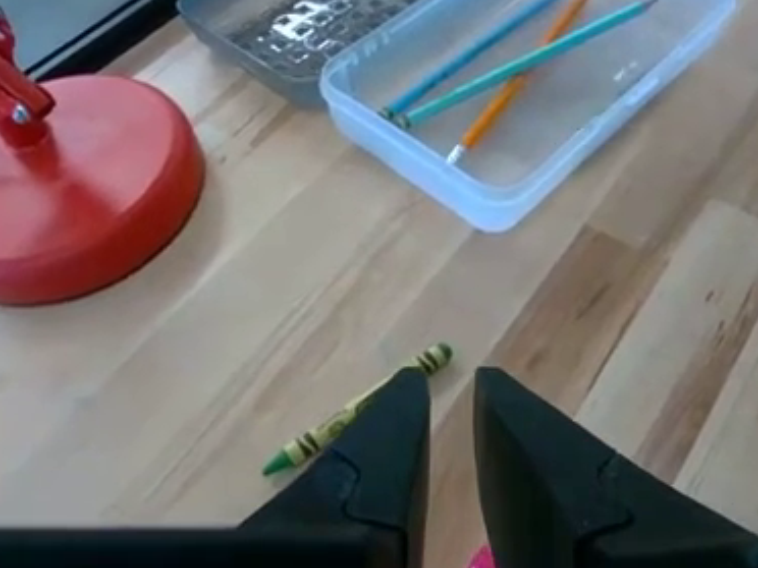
Suppose the picture is shown in a mirror. Does the teal pencil at <626, 15> then appear on the left?
a. yes
b. no
a. yes
From the camera's angle, does the teal pencil at <626, 15> head right if it's pushed at the blue pencil at <504, 29>?
a. no
b. yes
a. no
